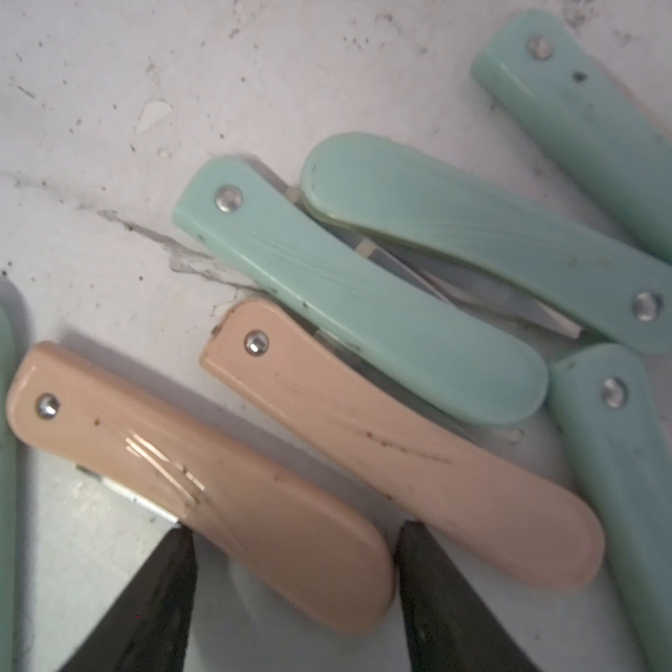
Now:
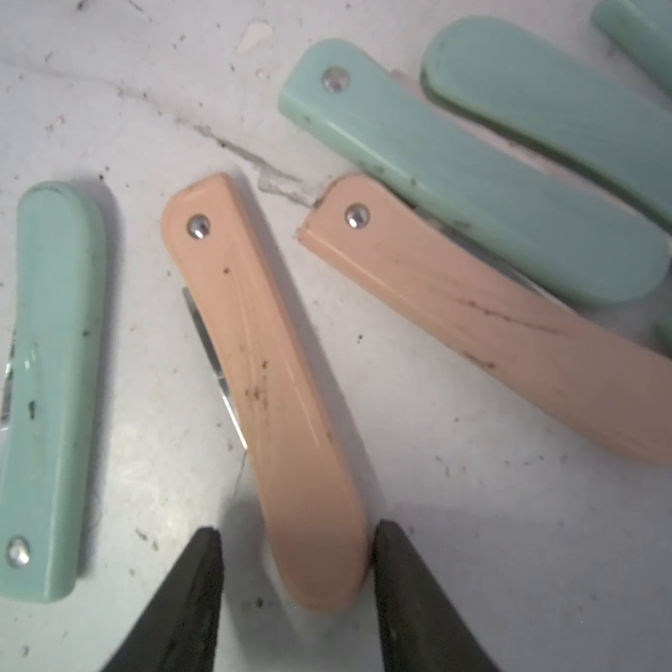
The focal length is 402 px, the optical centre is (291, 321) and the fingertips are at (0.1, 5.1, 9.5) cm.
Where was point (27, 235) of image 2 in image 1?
out of view
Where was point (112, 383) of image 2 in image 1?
[34, 491]
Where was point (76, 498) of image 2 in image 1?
[2, 626]
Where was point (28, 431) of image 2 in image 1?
out of view
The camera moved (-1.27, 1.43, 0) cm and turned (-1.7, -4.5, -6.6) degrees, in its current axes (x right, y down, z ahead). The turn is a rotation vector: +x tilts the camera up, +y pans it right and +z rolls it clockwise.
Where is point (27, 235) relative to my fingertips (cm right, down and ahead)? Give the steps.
In image 1: out of view, so can't triangulate
Depth ≈ 10.3 cm
Right of the camera = (x - centre x) × depth / focal length = (27 - 291) × 10.3 / 402 = -6.8 cm
Down from the camera = (y - centre y) × depth / focal length = (235 - 321) × 10.3 / 402 = -2.2 cm
Offset = (right, down, depth) - fingertips = (-6.8, -2.2, 10.3) - (0.1, 5.1, 9.5) = (-6.9, -7.3, 0.8) cm
Would the fingertips close on that exact spot? no
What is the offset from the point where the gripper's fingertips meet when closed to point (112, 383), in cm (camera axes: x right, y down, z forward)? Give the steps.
In image 1: (34, 491)
Lens distortion: small, but non-square pixels can throw off triangulation
Depth ≈ 10.6 cm
Right of the camera = (x - centre x) × depth / focal length = (112 - 291) × 10.6 / 402 = -4.7 cm
Down from the camera = (y - centre y) × depth / focal length = (383 - 321) × 10.6 / 402 = 1.6 cm
Offset = (right, down, depth) - fingertips = (-4.7, 1.6, 10.6) - (0.1, 5.1, 9.5) = (-4.8, -3.5, 1.1) cm
Would the fingertips close on that exact spot? no
